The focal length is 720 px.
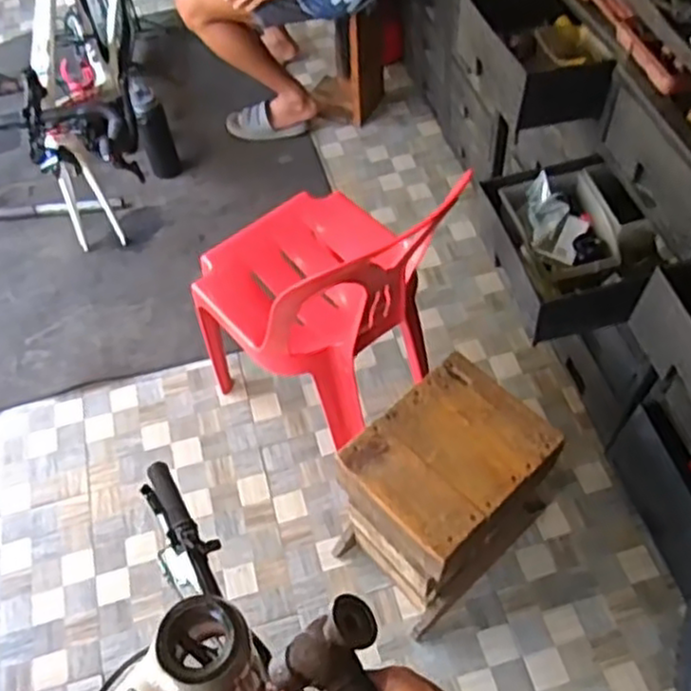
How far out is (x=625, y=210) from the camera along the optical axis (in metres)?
1.292

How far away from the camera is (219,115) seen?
2.318m

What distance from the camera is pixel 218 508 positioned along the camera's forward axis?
5.110ft

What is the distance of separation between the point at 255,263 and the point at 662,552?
100.5cm

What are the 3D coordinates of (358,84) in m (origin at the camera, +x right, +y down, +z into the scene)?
(0.038, -0.782, 2.151)

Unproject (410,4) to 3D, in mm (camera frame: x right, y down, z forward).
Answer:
(199, -1042, 2197)

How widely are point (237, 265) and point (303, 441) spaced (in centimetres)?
45.6

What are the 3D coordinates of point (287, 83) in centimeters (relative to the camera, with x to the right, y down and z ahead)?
(-17.7, -79.7, 218.5)

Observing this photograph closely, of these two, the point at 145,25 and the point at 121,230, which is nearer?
the point at 121,230

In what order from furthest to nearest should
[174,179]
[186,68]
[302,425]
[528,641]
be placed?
[186,68] → [174,179] → [302,425] → [528,641]

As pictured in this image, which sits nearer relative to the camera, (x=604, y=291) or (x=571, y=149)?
(x=604, y=291)

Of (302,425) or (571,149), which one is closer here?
(571,149)

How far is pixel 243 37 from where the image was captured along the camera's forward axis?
2.021 metres

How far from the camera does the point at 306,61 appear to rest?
2507 mm

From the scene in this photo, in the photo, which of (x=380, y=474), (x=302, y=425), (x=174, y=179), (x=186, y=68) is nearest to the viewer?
(x=380, y=474)

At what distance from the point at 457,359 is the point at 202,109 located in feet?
4.914

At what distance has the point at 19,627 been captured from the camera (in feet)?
4.754

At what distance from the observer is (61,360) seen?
1.818 m

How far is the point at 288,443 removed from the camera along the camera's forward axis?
1669 millimetres

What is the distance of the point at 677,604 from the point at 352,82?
163.3cm

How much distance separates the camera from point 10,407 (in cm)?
174.8

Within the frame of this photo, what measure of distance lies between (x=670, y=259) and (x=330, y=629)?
93.9 cm

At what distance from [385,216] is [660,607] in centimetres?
123.1
